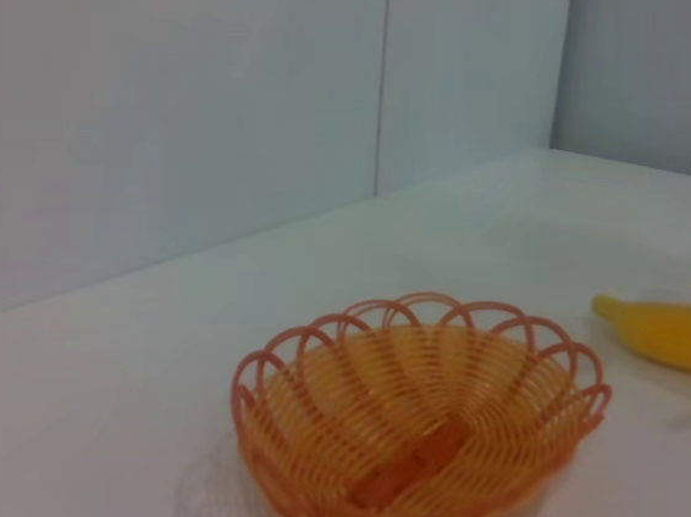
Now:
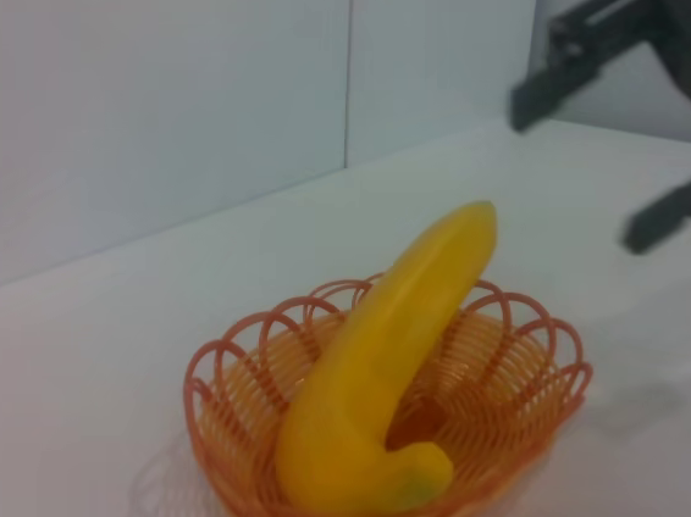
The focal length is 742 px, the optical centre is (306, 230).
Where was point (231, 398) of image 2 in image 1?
[271, 406]
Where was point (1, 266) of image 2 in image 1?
[48, 280]
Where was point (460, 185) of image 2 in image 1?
[483, 215]
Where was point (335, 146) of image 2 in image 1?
[361, 174]
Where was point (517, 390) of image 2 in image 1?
[538, 410]
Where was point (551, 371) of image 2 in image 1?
[571, 392]
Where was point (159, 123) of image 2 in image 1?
[198, 149]
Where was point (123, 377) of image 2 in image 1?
[165, 386]
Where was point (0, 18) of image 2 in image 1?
[59, 49]
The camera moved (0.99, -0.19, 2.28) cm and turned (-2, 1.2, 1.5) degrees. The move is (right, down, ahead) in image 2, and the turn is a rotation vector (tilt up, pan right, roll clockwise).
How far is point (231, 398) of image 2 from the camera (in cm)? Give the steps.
Match in image 1: (271, 406)
Lens distortion: small
With the camera's turn undone = (271, 406) rotated by (2, -1.2, -1.5) degrees = (260, 380)
Disparity in x = 260 - 231 = 29 px
Pixels from centre = 260 - 306 = -46 px
Depth = (focal length · move right - pixels from centre · move ahead) / disparity = (742 · 0.99 - (-46) · 2.28) / 29 = (734.58 - (-104.88)) / 29 = 839.46 / 29 = 28.9 cm
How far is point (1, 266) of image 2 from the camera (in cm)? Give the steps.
Match in image 1: (48, 280)
Lens distortion: small
With the camera's turn undone = (48, 280) rotated by (2, -1.2, -1.5) degrees = (32, 261)
Disparity in x = 32 - 1 = 31 px
Pixels from centre = 32 - 306 = -274 px
Depth = (focal length · move right - pixels from centre · move ahead) / disparity = (742 · 0.99 - (-274) · 2.28) / 31 = (734.58 - (-624.72)) / 31 = 1359.3 / 31 = 43.8 cm
